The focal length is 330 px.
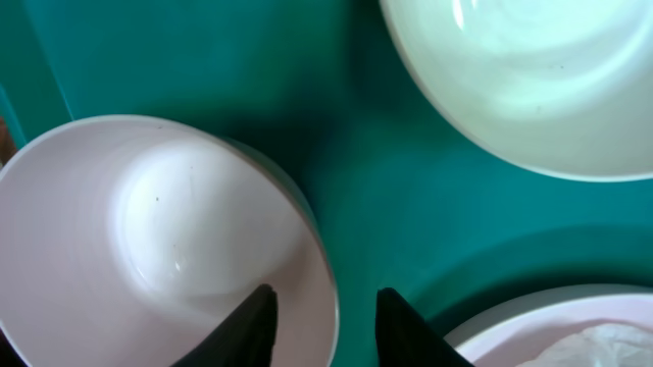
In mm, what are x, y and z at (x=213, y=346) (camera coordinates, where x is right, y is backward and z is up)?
(-21, -60, -30)

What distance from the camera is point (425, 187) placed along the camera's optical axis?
0.136 meters

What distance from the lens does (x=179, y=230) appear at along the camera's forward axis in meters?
0.147

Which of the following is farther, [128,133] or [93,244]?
[93,244]

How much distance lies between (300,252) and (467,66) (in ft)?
0.319

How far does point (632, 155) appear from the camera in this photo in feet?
0.291

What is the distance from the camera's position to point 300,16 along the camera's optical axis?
0.123m

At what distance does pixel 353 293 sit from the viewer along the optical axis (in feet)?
0.499

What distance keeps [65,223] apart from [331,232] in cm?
10.3

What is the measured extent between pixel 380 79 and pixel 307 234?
0.230 feet

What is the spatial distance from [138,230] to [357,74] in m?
0.115

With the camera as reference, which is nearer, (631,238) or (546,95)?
(546,95)

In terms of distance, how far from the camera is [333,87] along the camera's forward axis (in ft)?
0.423

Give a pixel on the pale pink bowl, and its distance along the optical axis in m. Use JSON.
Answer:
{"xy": [153, 224], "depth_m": 0.146}

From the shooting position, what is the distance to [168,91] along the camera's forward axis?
135 millimetres

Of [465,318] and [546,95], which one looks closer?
[546,95]

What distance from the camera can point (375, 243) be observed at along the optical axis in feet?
0.475

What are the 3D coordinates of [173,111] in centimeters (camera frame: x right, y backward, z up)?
(-6.4, -13.7, 3.0)
